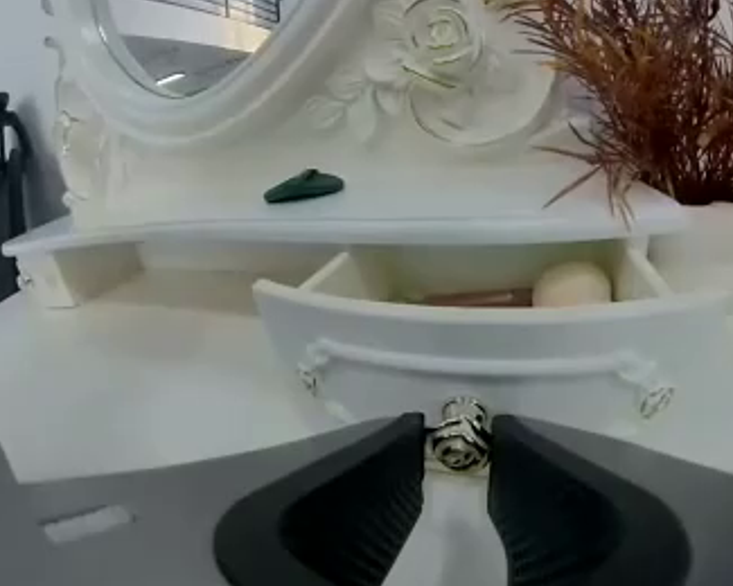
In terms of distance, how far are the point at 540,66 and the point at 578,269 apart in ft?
0.51

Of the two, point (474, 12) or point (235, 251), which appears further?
point (235, 251)

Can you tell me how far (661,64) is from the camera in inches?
4.12

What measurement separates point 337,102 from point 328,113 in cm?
1.3

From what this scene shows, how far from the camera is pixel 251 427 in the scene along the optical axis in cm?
18.5

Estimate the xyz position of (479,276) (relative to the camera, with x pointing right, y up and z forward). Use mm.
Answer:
(57, 8, 167)

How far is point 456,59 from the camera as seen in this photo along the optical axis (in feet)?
0.64

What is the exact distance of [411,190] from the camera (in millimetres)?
202

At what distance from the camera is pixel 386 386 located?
12.9cm

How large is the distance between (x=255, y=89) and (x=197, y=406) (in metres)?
0.24

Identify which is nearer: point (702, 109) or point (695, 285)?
point (702, 109)

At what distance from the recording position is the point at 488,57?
193 millimetres

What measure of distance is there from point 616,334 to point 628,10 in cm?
17.8

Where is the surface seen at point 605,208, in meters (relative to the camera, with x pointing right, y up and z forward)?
(0.101, 0.035, 0.118)

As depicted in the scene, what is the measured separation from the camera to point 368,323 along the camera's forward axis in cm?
12.3

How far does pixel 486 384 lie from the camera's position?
11.2cm

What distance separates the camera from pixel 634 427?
0.318ft

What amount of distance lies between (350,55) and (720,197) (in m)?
0.28

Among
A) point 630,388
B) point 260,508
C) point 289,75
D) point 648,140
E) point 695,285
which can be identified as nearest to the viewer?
point 260,508

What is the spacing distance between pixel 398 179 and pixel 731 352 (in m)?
0.25

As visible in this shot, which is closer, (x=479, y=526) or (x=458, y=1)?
(x=479, y=526)

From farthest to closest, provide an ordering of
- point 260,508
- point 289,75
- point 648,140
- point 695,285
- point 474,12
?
point 289,75, point 474,12, point 695,285, point 648,140, point 260,508

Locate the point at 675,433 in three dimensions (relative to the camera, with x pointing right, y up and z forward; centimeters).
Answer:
(13.3, -7.1, 11.0)
